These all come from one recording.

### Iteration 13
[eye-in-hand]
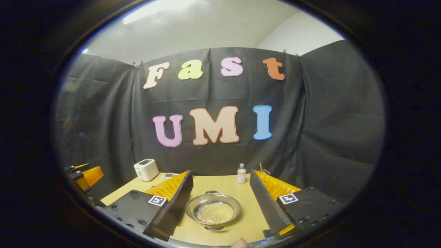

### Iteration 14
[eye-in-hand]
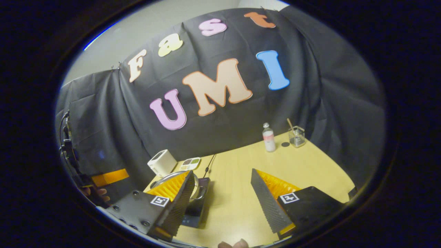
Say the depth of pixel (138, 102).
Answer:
70.7 cm
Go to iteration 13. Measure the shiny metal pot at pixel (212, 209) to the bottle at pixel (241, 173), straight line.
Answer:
37.3 cm
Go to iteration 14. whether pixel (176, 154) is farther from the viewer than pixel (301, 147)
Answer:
Yes
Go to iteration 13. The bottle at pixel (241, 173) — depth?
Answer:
71.6 cm
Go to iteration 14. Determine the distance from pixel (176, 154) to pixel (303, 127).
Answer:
103.7 cm
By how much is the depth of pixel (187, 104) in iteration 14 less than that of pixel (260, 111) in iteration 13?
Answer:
17.3 cm
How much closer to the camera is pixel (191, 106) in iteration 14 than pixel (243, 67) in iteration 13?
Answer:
17.2 cm
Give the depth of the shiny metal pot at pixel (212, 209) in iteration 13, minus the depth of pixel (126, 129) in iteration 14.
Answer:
-26.4 cm
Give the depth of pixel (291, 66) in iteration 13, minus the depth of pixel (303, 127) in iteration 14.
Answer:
15.6 cm
